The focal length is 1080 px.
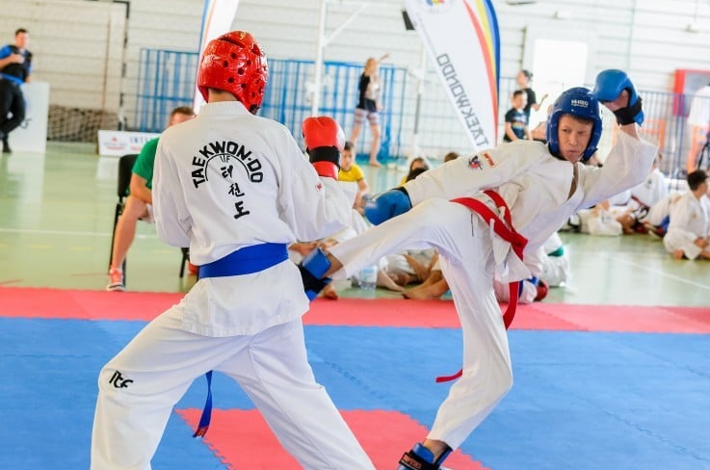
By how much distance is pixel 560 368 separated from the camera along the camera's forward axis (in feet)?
21.5

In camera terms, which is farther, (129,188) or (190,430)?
(129,188)

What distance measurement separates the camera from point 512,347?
22.9 feet

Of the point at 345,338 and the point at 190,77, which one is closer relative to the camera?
the point at 345,338

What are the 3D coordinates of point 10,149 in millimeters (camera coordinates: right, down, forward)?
(-5082, -1256, 15945)

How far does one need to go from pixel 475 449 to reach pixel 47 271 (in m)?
4.40

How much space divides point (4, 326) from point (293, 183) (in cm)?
350

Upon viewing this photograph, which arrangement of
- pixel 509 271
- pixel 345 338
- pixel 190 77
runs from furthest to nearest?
pixel 190 77, pixel 345 338, pixel 509 271

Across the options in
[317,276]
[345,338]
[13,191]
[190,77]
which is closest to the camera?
[317,276]

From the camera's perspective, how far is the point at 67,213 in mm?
10866

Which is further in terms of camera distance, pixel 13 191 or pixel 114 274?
pixel 13 191

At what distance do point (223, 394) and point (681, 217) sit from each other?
313 inches

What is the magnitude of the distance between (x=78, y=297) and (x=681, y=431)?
407 cm

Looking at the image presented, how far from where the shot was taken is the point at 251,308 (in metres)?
3.45

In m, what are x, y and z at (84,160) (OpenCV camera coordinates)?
(-3.97, -1.09, 15.86)

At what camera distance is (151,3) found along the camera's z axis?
18.5m

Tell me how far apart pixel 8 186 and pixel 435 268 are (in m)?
5.70

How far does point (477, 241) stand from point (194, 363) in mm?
1277

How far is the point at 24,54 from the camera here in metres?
15.5

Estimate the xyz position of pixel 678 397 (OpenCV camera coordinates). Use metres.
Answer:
(1.85, 0.93, 6.12)

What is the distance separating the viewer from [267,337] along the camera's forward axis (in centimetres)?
357

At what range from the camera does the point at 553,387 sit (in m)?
6.09

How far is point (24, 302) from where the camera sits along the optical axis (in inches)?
276
